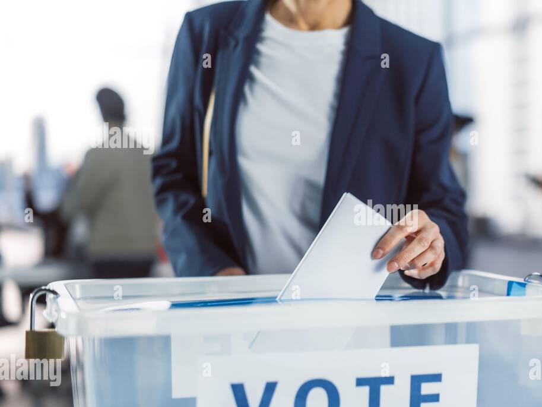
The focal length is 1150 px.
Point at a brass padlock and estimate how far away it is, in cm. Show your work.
Location: (41, 337)
Edge pixels: (36, 288), (45, 358)
Apparent size = sqrt((45 - 36)^2 + (358 - 288)^2) = 71 px
Actual size ≈ 7.0 cm
Depth = focal length * actual size / apparent size = 1150 * 7.0 / 71 = 113.4 cm
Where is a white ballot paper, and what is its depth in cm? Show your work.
Location: (342, 256)
Edge pixels: (308, 298), (377, 213)
Apparent size = sqrt((377 - 308)^2 + (298 - 213)^2) = 109 px
Actual size ≈ 11.1 cm
Depth = focal length * actual size / apparent size = 1150 * 11.1 / 109 = 117.1 cm
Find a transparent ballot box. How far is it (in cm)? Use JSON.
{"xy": [319, 356], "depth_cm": 110.7}
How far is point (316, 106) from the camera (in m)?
1.574
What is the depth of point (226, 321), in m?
1.062
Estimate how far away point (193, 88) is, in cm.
157.8
